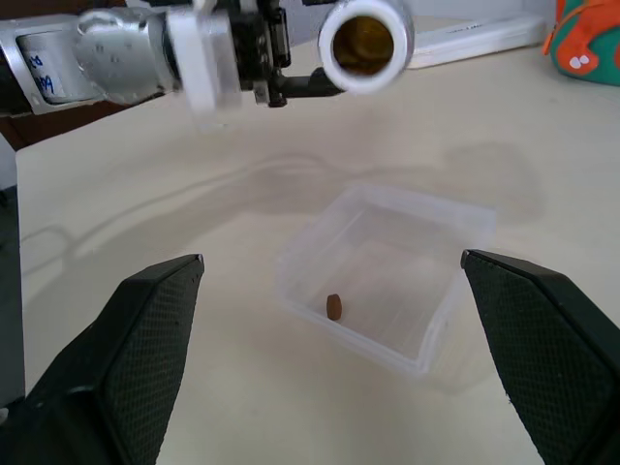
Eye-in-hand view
depth at the surface at (177,359) (meters): 0.081
depth to the surface at (168,299) (meters): 0.078
the surface at (340,222) depth (from camera) (meters): 0.304
